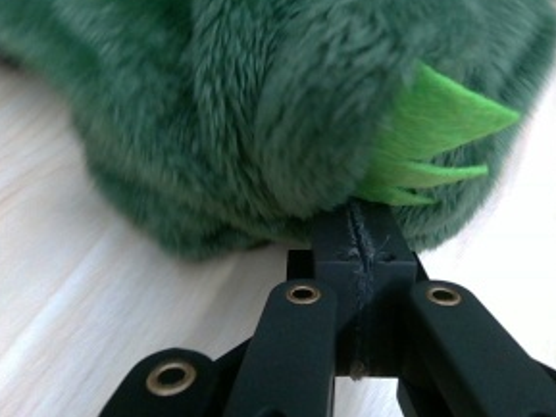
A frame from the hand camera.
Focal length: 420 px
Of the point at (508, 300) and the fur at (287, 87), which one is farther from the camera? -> The point at (508, 300).
